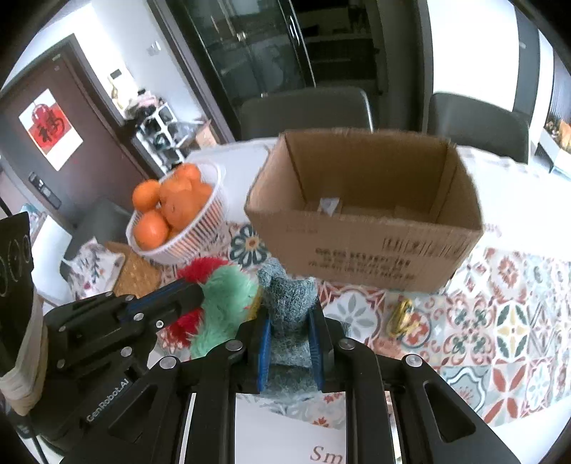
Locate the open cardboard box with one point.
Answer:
(363,217)

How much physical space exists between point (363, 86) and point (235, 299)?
119.52 inches

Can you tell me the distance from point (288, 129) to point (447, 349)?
0.603m

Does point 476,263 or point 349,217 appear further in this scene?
point 476,263

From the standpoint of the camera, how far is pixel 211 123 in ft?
4.803

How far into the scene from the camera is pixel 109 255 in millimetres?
286

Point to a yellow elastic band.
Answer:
(402,317)

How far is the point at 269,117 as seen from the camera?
21.21 inches

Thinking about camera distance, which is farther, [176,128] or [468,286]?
[176,128]

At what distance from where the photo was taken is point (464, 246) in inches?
5.89

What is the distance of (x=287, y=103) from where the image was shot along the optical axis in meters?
0.498

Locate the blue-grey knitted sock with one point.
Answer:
(287, 303)

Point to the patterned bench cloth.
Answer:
(499, 321)

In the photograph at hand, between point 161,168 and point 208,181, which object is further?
point 161,168

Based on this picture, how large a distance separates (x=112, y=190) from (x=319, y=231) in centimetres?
198.5

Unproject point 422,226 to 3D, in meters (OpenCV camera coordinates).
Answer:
(0.106, -0.016, 0.152)

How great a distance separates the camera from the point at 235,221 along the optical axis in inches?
16.83

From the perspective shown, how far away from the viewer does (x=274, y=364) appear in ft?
0.336

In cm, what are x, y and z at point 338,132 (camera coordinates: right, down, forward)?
(6.4, -14.6, 25.2)

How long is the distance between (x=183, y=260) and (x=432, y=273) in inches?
16.39

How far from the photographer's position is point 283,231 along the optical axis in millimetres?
222
